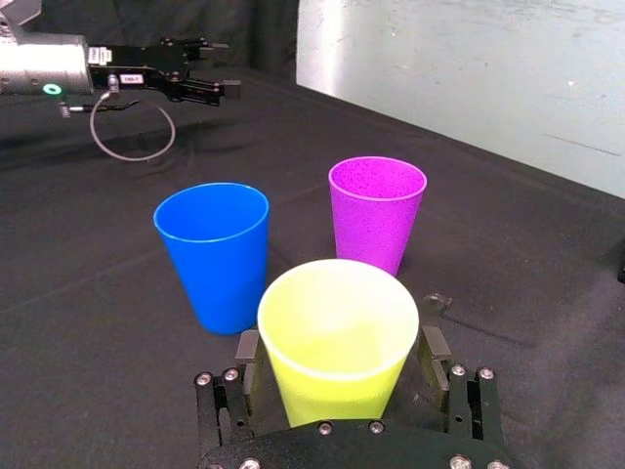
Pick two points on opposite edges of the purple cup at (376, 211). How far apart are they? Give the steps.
Actual span ≈ 5.6 cm
Edges: (330, 197), (413, 223)
Span in pixels = √((413 - 330)² + (223 - 197)²) = 87 px
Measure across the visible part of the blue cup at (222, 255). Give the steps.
Actual span ≈ 5.5 cm
Edges: (178, 276), (268, 234)
Span in pixels = √((268 - 178)² + (276 - 234)²) = 99 px
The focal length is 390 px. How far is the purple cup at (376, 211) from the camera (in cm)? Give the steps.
Depth = focal length × actual span / span in pixels = 390 × 5.6 / 87 = 25.1 cm
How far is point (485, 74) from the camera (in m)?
0.72
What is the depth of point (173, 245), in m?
0.20
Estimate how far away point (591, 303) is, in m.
0.27
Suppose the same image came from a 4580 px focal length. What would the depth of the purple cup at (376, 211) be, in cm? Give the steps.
Depth = focal length × actual span / span in pixels = 4580 × 5.6 / 87 = 294.8 cm
